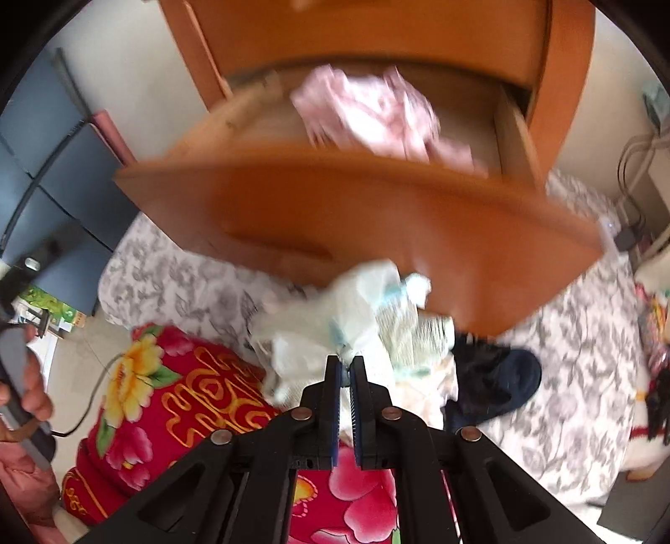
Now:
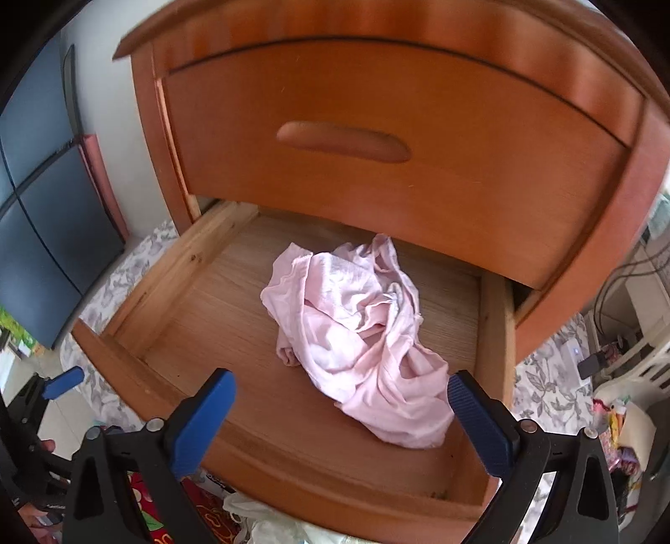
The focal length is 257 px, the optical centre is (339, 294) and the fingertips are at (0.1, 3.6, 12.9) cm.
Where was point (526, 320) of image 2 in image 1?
[533, 120]
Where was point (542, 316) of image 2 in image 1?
[546, 113]
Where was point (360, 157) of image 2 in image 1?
[359, 7]
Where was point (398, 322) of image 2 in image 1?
[415, 112]
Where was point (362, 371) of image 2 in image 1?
[388, 140]
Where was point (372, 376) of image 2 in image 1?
[400, 143]
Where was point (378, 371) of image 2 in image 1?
[404, 141]
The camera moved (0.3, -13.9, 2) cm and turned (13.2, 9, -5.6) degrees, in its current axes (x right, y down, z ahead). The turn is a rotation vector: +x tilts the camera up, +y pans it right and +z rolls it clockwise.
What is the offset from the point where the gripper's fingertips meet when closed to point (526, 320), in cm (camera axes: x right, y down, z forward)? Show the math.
Same point in image 1: (533, 120)
Lens distortion: too large to triangulate
Depth ≈ 19.5 cm
Right of the camera ≈ 17.6 cm
Down from the camera ≈ 2.5 cm
From the fingertips = (right, down, depth) - fingertips = (17.6, 2.5, 19.5) - (0.1, 3.6, 12.9) = (17.5, -1.1, 6.6) cm
Between the fingers? no
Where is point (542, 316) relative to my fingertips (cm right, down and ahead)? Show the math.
Same point in image 1: (546, 113)
Lens distortion: too large to triangulate
Depth ≈ 18.3 cm
Right of the camera ≈ 18.8 cm
Down from the camera ≈ 2.0 cm
From the fingertips = (right, down, depth) - fingertips = (18.8, 2.0, 18.3) - (0.1, 3.6, 12.9) = (18.7, -1.6, 5.4) cm
Between the fingers? no
